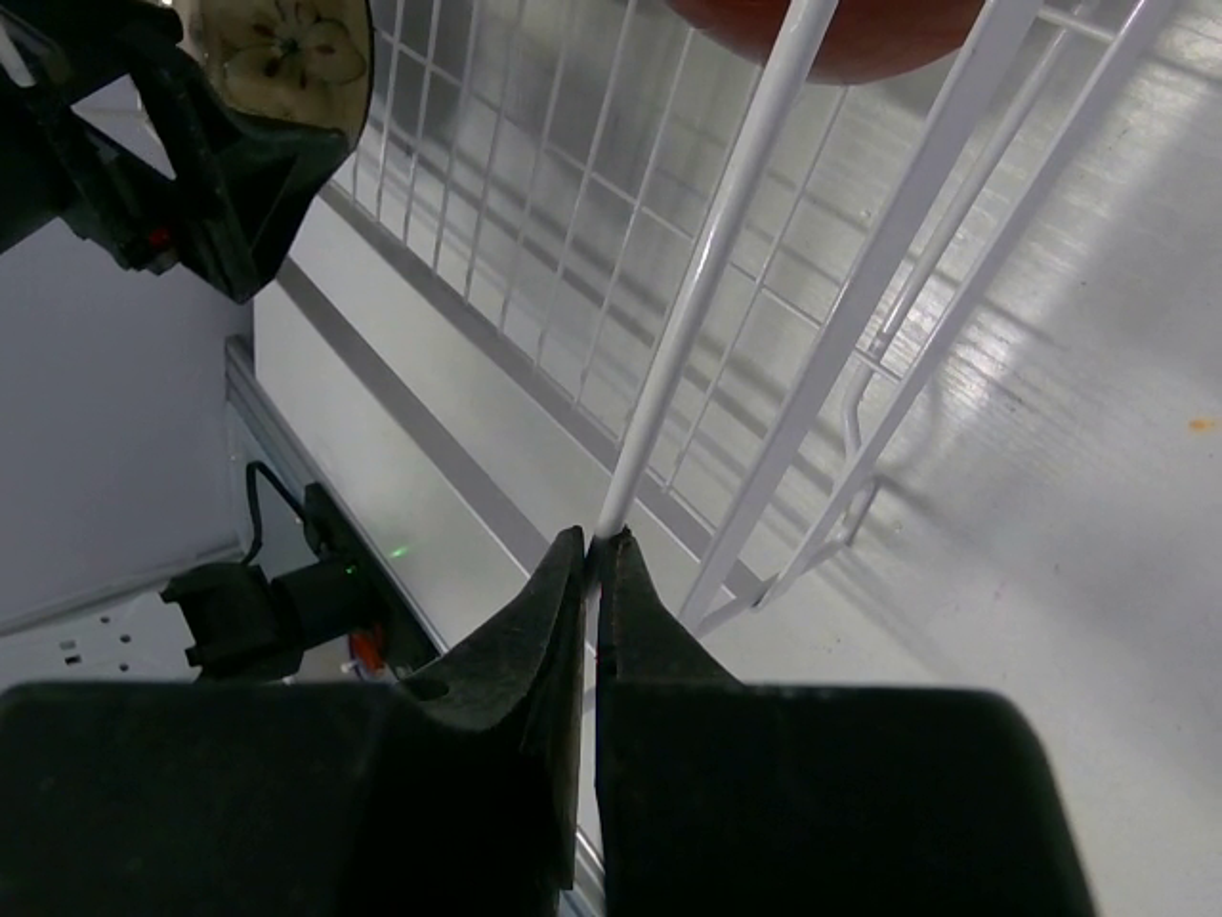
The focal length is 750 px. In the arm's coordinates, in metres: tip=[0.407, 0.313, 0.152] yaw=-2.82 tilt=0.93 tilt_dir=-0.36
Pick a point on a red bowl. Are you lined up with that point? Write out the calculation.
Red bowl: pixel (881, 39)
Spot straight below the gripper: (924, 413)
Error right in the image ~ 0.010 m, ignoring height (the point only appears left of the landing spot because of the viewpoint)
Error up in the image ~ 0.097 m
Image right, in the arm's axes = (cos(yaw), sin(yaw)) = (cos(-2.82), sin(-2.82)) = (-0.949, -0.316)
Image up, in the arm's axes = (-sin(yaw), cos(yaw)) = (0.316, -0.949)
Move = error right * image right + error up * image up = 0.010 * (-0.949, -0.316) + 0.097 * (0.316, -0.949) = (0.021, -0.095) m
New position = tip + move = (0.407, 0.313) + (0.021, -0.095) = (0.428, 0.218) m
Length of the move = sqrt(0.021**2 + (-0.095)**2) = 0.097 m
Lined up (within 0.02 m)? 0.097 >= 0.02, so no
